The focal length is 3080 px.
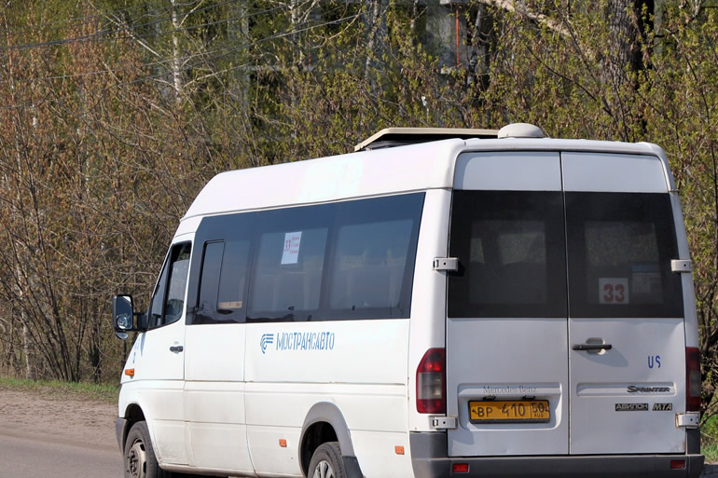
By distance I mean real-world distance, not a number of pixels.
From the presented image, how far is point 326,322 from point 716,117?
13.4m

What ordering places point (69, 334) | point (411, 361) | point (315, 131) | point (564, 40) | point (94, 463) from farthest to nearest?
point (69, 334) > point (315, 131) > point (564, 40) > point (94, 463) > point (411, 361)

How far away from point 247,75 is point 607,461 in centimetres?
5031

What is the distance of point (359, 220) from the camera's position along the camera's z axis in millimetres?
21460

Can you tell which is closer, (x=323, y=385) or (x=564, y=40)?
(x=323, y=385)

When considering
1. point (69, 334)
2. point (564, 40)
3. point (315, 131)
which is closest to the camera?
point (564, 40)

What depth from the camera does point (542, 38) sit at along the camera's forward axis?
130 ft

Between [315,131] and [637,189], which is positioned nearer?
[637,189]

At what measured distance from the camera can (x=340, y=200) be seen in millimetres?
22090

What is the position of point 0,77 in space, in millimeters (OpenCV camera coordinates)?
(-6892, -3100, 59467)

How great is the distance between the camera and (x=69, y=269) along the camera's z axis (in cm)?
5905

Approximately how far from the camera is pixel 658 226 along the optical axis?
20.8m

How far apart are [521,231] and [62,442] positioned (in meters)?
18.5

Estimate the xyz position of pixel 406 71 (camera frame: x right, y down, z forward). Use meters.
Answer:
(0.67, -2.39, 43.97)

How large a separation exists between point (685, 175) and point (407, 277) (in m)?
15.5

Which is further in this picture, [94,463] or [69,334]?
[69,334]

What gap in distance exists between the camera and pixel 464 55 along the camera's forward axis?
164 ft

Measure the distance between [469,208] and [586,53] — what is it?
62.5 ft

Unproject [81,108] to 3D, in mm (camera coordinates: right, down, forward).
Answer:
(-5301, -2495, 59085)

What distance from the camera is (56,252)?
193ft

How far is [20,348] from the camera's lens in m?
63.2

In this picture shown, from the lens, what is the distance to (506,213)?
20.3 m

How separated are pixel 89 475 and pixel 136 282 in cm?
2853
